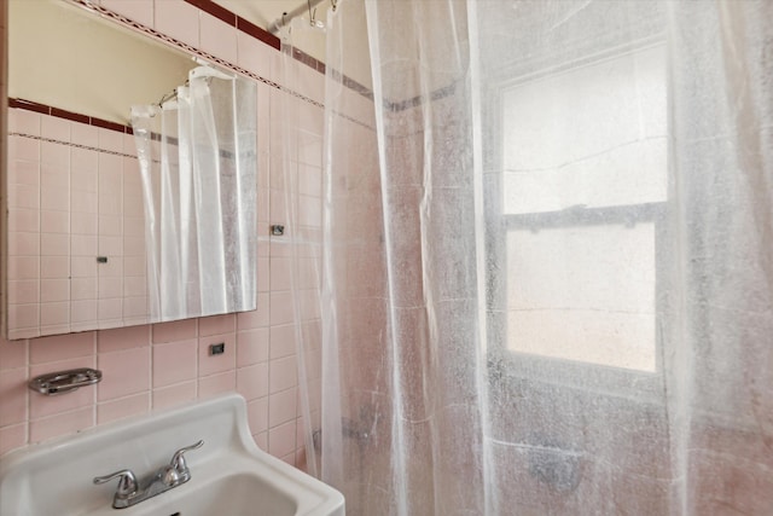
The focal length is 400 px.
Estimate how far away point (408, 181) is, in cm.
85.0
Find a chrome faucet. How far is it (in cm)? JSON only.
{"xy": [151, 481], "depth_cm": 81.3}
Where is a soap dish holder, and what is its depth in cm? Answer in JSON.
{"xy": [64, 381], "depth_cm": 71.7}
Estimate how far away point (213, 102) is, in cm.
97.8
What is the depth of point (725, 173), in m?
0.584
